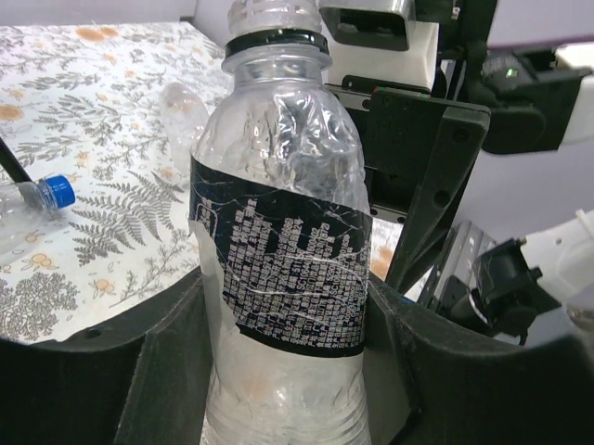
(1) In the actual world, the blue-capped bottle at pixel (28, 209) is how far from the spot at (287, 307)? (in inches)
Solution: The vector from the blue-capped bottle at pixel (28, 209) to the spot at (287, 307) has a length of 14.0 inches.
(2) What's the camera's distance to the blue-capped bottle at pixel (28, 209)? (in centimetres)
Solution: The estimated depth of the blue-capped bottle at pixel (28, 209) from the camera is 34.4 centimetres.
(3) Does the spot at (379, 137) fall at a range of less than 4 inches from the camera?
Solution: no
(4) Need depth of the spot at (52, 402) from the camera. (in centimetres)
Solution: In this image, the depth of the spot at (52, 402) is roughly 4.8 centimetres.
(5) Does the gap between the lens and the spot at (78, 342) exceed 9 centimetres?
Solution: no
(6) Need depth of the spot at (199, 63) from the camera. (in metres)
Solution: The spot at (199, 63) lies at roughly 0.688 metres from the camera.
